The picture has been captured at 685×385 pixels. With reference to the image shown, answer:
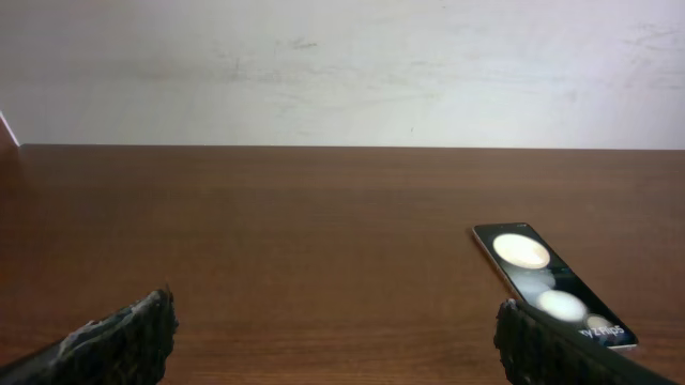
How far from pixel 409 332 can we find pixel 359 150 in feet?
1.238

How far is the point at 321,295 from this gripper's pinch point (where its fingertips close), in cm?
24.1

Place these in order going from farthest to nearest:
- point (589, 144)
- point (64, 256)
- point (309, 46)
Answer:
point (589, 144) > point (309, 46) > point (64, 256)

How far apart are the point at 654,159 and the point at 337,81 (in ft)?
1.858

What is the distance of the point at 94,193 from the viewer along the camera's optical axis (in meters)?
0.481

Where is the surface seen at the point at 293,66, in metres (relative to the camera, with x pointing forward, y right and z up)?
(0.552, -0.079, 0.201)

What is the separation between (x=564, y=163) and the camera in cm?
58.3

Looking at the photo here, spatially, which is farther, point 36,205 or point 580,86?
point 580,86

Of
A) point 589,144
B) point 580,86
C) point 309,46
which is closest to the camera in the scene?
point 309,46

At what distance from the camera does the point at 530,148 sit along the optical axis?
634 millimetres

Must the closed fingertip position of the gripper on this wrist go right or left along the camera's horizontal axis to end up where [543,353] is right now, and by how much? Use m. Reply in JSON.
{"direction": "right", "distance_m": 0.047}

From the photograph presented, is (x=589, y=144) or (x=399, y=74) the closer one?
(x=399, y=74)

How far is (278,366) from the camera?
0.868ft

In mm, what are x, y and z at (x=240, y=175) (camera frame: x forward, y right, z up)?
(528, -156, 26)

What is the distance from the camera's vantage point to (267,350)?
0.906 feet

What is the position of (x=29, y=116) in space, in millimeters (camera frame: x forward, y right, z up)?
(581, -530, 130)

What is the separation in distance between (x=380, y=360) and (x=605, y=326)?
0.197 m

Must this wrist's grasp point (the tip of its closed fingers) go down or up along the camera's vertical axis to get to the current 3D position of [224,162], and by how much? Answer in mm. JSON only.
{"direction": "up", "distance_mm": 85}

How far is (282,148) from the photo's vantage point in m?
0.621

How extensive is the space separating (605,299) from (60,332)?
1.590ft

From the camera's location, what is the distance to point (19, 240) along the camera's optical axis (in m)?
0.390

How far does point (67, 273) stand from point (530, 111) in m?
0.688

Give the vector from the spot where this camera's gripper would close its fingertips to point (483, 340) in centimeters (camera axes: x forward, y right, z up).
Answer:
(19.1, 11.7, -8.9)

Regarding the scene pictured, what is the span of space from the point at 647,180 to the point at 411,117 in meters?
0.376

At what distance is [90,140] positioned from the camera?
0.607 metres

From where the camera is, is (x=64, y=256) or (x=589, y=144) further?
(x=589, y=144)

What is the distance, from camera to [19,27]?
1.677ft
